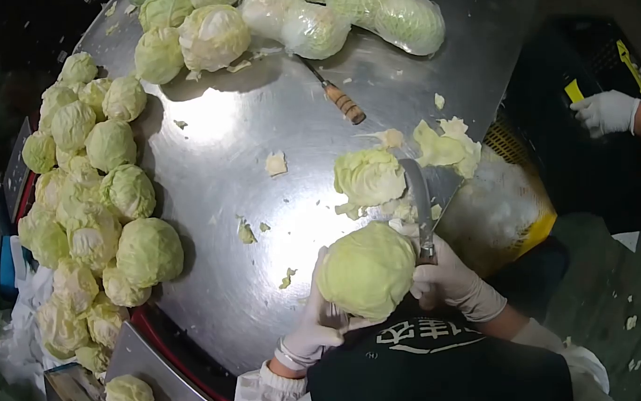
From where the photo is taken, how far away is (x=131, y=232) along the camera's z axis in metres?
0.438

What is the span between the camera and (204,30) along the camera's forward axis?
458mm

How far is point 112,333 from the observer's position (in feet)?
1.577

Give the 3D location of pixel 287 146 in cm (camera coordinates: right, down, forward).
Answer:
(-6.0, -9.7, 51.1)

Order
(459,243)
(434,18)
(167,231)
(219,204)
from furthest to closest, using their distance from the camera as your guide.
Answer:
(459,243), (219,204), (167,231), (434,18)

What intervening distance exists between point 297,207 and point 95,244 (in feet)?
1.282

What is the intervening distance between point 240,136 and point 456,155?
1.297 ft

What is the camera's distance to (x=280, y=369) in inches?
13.21

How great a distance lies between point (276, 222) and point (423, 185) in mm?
269

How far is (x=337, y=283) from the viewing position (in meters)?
0.303

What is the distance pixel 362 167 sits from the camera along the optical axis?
462 millimetres

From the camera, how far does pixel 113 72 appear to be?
0.705 m

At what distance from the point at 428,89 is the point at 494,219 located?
1.744 ft

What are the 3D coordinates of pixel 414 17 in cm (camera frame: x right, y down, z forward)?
(15.6, -30.9, 39.8)

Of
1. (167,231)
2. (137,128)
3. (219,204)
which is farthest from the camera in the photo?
(137,128)

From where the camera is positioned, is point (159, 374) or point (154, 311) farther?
point (154, 311)

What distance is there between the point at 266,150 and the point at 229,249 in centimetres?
19.4

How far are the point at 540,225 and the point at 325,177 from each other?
0.708m

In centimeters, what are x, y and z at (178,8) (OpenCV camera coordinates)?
(-35.9, -46.6, 53.0)

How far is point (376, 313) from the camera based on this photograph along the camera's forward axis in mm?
305

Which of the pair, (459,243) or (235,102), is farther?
(459,243)

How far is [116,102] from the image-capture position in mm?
515

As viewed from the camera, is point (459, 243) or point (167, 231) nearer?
point (167, 231)
